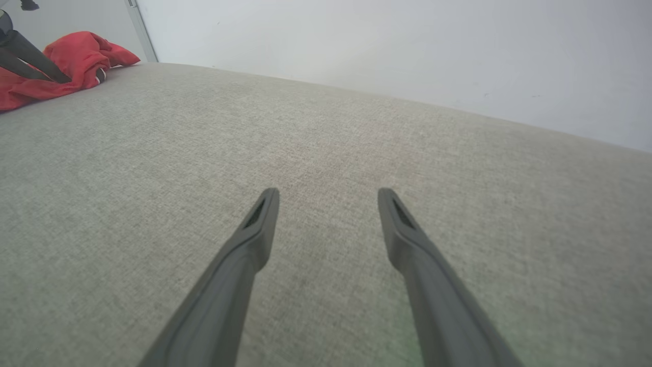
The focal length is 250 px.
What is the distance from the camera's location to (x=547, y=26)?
0.327 metres

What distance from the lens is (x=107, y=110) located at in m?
0.247

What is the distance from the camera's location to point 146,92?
294 millimetres

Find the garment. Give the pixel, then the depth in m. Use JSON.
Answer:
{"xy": [76, 61], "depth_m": 0.301}

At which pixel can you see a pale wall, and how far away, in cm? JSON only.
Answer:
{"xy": [357, 40], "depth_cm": 46.6}

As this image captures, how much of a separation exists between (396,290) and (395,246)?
0.028m

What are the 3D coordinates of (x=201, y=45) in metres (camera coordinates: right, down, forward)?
(-0.350, -0.381, 0.685)

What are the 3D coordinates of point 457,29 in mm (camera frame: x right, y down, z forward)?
(207, -238, 382)

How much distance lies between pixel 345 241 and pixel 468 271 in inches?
2.12

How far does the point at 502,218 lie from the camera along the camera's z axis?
12.6 cm

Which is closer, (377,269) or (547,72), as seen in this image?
(377,269)

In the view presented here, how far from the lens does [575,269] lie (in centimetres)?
10.3

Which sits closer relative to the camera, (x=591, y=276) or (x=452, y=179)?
(x=591, y=276)

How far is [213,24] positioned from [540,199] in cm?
75.3

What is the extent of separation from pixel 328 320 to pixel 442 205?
0.280 ft

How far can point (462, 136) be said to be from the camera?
19.8cm

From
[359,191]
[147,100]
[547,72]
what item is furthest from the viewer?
[547,72]

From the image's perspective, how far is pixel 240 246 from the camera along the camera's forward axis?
0.079 m

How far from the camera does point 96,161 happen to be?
0.174 meters
